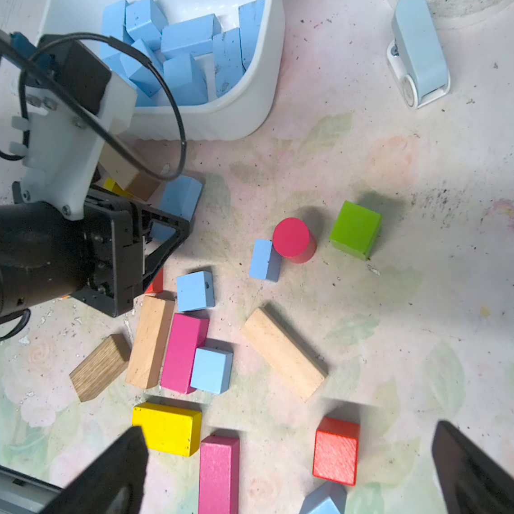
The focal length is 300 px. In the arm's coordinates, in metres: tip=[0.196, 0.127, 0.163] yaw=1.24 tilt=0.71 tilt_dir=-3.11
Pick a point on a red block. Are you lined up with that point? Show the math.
Red block: at (337, 439)
Where the gripper would land if lowered vertically: (341, 369)
Gap right in the image ≈ -0.001 m
Gap up in the image ≈ -0.038 m
Image right, in the arm's axes = (cos(yaw), sin(yaw)) = (cos(1.24), sin(1.24)) = (0.325, 0.946)
Image up, in the arm's axes = (-sin(yaw), cos(yaw)) = (-0.946, 0.325)
Move = gap right · image right + gap up · image up = -0.001 · (0.325, 0.946) + (-0.038) · (-0.946, 0.325) = (0.036, -0.013) m
Goal = tip + move = (0.196, 0.127) + (0.036, -0.013) = (0.232, 0.114) m
Distance to move = √(0.036² + (-0.013)²) = 0.038 m
Lined up (within 0.02 m)? 0.038 ≥ 0.02, so no
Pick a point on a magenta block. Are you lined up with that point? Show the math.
Magenta block: at (189, 328)
Where the gripper would land if lowered vertically: (341, 369)
Gap right in the image ≈ -0.126 m
Gap up in the image ≈ 0.029 m
Image right, in the arm's axes = (cos(yaw), sin(yaw)) = (cos(1.24), sin(1.24)) = (0.325, 0.946)
Image up, in the arm's axes = (-sin(yaw), cos(yaw)) = (-0.946, 0.325)
Move = gap right · image right + gap up · image up = -0.126 · (0.325, 0.946) + 0.029 · (-0.946, 0.325) = (-0.068, -0.110) m
Goal = tip + move = (0.196, 0.127) + (-0.068, -0.110) = (0.128, 0.017) m
Distance to move = √((-0.068)² + (-0.110)²) = 0.129 m
Lined up (within 0.02 m)? 0.129 ≥ 0.02, so no
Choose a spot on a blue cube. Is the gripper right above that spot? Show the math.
Blue cube: at (210, 377)
Where the gripper would land if lowered vertically: (341, 369)
Gap right in the image ≈ -0.105 m
Gap up in the image ≈ -0.009 m
Image right, in the arm's axes = (cos(yaw), sin(yaw)) = (cos(1.24), sin(1.24)) = (0.325, 0.946)
Image up, in the arm's axes = (-sin(yaw), cos(yaw)) = (-0.946, 0.325)
Move = gap right · image right + gap up · image up = -0.105 · (0.325, 0.946) + (-0.009) · (-0.946, 0.325) = (-0.026, -0.102) m
Goal = tip + move = (0.196, 0.127) + (-0.026, -0.102) = (0.170, 0.025) m
Distance to move = √((-0.026)² + (-0.102)²) = 0.105 m
Lined up (within 0.02 m)? 0.105 ≥ 0.02, so no
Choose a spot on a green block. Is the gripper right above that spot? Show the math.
Green block: at (357, 225)
Where the gripper would land if lowered vertically: (341, 369)
Gap right in the image ≈ 0.019 m
Gap up in the image ≈ 0.099 m
Image right, in the arm's axes = (cos(yaw), sin(yaw)) = (cos(1.24), sin(1.24)) = (0.325, 0.946)
Image up, in the arm's axes = (-sin(yaw), cos(yaw)) = (-0.946, 0.325)
Move = gap right · image right + gap up · image up = 0.019 · (0.325, 0.946) + 0.099 · (-0.946, 0.325) = (-0.087, 0.050) m
Goal = tip + move = (0.196, 0.127) + (-0.087, 0.050) = (0.109, 0.177) m
Distance to move = √((-0.087)² + 0.050²) = 0.100 m
Lined up (within 0.02 m)? 0.100 ≥ 0.02, so no
